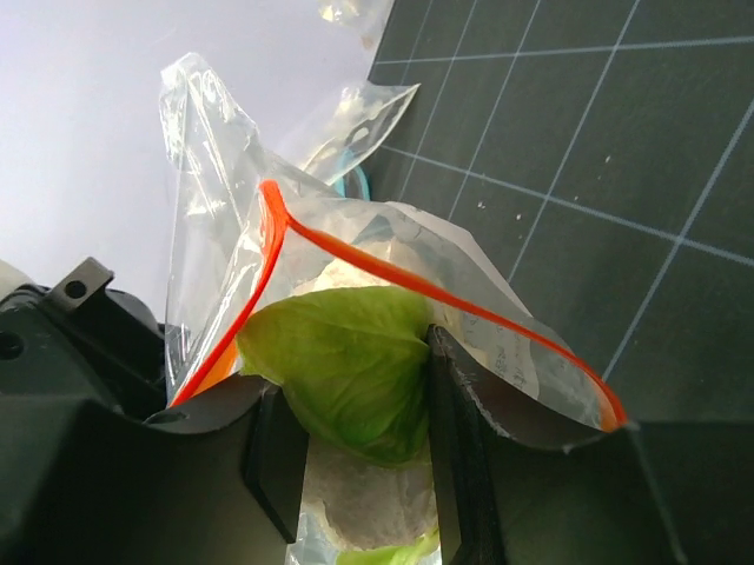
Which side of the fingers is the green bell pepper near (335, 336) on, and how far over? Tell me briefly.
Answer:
Probably 0.8cm left.
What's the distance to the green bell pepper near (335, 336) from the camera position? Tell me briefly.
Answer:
Around 11.4cm.
